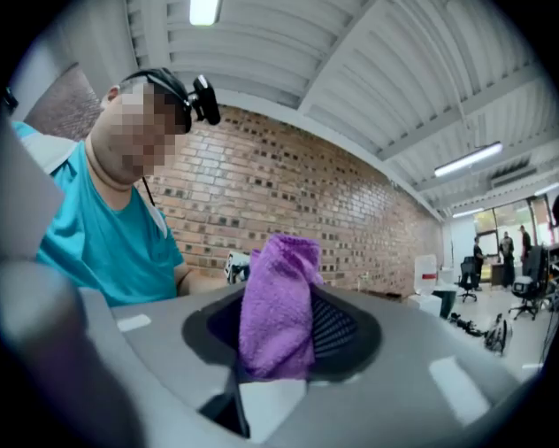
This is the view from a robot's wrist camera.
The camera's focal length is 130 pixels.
Input: Would you say the cloth located at (275, 303) or the spot at (393, 146) is farther from the camera? Answer in JSON.
Output: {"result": "spot at (393, 146)"}
Input: From the spot at (264, 149), how far is the cloth located at (275, 303) (inches)? A rough figure will do. Answer in JSON.
Output: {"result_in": 41}
Input: Is it the spot at (361, 173) or the spot at (264, 149) that's closer to the camera? Answer in JSON.
Output: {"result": "spot at (264, 149)"}
Input: What's the z-distance of the spot at (382, 289) from the camera (inches)? A rough figure will do. Answer in JSON.
Output: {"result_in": 46}
